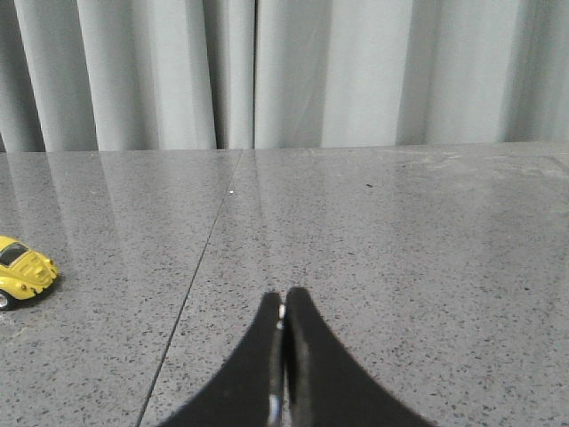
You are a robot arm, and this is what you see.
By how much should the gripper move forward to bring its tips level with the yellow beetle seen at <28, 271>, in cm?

About 16.9 cm, forward only.

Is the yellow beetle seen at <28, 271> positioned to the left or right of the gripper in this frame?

Left, judging by the image.

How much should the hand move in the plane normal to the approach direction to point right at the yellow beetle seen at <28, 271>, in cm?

Move the gripper 17.9 cm left and 8.0 cm down.

